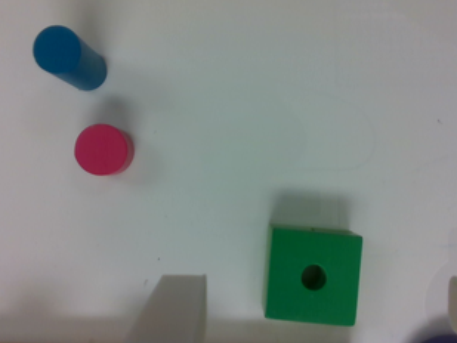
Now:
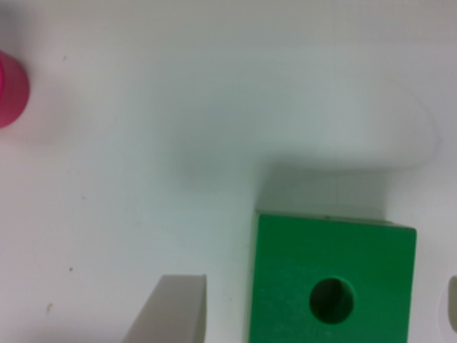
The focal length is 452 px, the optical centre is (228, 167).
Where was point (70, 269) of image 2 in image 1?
[158, 259]
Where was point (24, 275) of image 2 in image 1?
[130, 262]
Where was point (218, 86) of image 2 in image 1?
[247, 148]
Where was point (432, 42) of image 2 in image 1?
[379, 120]
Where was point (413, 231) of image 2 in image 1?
[360, 238]
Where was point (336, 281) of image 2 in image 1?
[317, 266]
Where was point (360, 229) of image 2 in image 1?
[330, 237]
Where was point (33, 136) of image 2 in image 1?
[136, 178]
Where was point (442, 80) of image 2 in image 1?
[385, 144]
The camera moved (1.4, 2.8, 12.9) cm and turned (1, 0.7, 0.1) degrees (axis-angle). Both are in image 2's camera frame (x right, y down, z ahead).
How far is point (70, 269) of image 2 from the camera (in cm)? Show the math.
Match in image 1: (158, 259)
Lens distortion: small
With the camera's turn undone = (158, 259) rotated by (-1, -0.7, -0.1) degrees = (152, 268)
Parallax in x = 152 - 70 = 82 px
Pixels from centre = 152 - 228 = -76 px
Depth = (focal length × move right - pixels from centre × move ahead) / parallax = (452 × 1.4 - (-76) × 12.9) / 82 = (632.8 - (-980.4)) / 82 = 1613.2 / 82 = 19.7 cm
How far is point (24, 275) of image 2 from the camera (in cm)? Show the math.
Match in image 1: (130, 262)
Lens distortion: small
With the camera's turn undone = (130, 262) rotated by (-1, -0.7, -0.1) degrees = (124, 271)
Parallax in x = 124 - 24 = 100 px
Pixels from centre = 124 - 228 = -104 px
Depth = (focal length × move right - pixels from centre × move ahead) / parallax = (452 × 1.4 - (-104) × 12.9) / 100 = (632.8 - (-1341.6)) / 100 = 1974.4 / 100 = 19.7 cm
